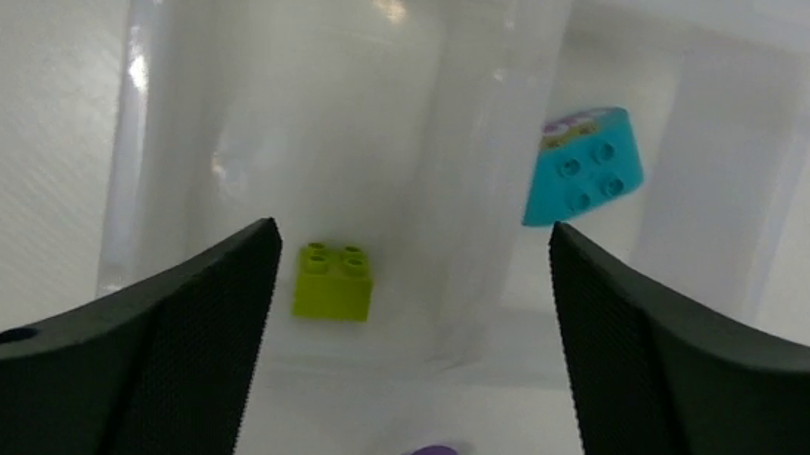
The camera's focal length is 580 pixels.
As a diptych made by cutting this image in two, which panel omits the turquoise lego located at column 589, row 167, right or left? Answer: Left.
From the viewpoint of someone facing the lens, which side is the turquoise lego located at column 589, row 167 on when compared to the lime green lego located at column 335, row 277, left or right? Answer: Left.
